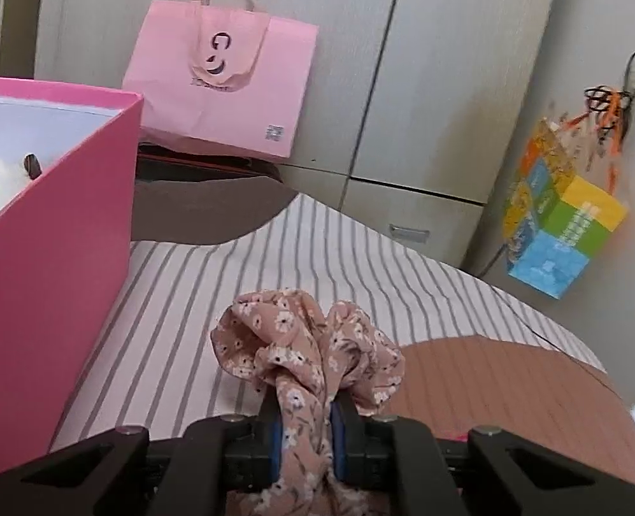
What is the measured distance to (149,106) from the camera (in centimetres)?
74.8

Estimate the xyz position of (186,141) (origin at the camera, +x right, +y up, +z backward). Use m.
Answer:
(-0.223, 0.202, -0.779)

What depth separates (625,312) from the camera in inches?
23.05

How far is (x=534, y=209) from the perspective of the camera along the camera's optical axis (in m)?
0.695

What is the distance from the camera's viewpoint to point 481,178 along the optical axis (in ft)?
3.450

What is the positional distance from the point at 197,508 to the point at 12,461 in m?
0.102

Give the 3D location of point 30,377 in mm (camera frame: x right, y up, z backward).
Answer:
(-96, -39, -135)

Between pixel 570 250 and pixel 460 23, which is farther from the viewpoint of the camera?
pixel 460 23

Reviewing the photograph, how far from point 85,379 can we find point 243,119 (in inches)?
25.45

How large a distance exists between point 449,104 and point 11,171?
0.914 m

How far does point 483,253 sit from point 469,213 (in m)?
0.105

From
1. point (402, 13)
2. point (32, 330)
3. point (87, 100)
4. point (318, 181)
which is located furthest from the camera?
point (318, 181)

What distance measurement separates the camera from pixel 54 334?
155mm

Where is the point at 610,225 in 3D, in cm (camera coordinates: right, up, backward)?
(42.7, 5.2, -59.9)

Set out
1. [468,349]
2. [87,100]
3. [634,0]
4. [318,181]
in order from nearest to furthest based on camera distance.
[87,100] → [468,349] → [634,0] → [318,181]

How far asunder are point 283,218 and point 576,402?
0.290m

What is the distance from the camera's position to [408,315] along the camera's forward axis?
0.311m

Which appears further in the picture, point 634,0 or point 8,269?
point 634,0

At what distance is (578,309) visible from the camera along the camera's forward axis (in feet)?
2.288

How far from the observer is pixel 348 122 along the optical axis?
954 mm

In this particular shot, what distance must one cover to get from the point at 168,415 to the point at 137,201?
0.799ft

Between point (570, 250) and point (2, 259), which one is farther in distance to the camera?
point (570, 250)

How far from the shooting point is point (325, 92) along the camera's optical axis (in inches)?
36.07
